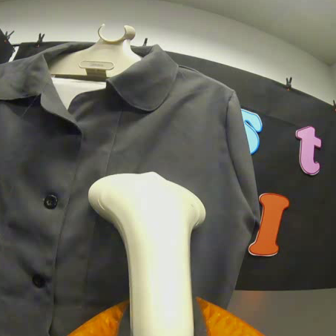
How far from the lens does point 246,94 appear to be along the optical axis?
3.896ft

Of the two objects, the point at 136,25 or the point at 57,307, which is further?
the point at 136,25

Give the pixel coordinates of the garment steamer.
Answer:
(155, 281)

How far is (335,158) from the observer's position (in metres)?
1.183

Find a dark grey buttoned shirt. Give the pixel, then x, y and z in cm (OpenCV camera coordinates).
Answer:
(9, 222), at (-17.3, 6.2, 21.8)

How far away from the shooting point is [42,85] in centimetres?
26.8

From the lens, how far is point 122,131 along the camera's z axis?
277 millimetres

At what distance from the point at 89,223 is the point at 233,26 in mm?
2875

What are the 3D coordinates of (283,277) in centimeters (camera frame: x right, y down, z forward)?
(56.6, 58.3, 95.9)

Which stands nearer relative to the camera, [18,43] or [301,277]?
[301,277]

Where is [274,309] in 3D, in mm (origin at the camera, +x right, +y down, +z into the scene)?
(217, 313, 372)

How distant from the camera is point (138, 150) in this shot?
0.897 ft

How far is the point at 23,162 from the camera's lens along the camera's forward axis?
242mm

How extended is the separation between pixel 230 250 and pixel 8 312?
268 millimetres

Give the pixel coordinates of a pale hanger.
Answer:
(99, 58)

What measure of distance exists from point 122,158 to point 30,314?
23.0 cm

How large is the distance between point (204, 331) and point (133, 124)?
252 millimetres

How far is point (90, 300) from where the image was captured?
20.5cm

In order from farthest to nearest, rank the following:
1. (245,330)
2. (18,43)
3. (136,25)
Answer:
(136,25), (18,43), (245,330)

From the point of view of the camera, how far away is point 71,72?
0.316 metres
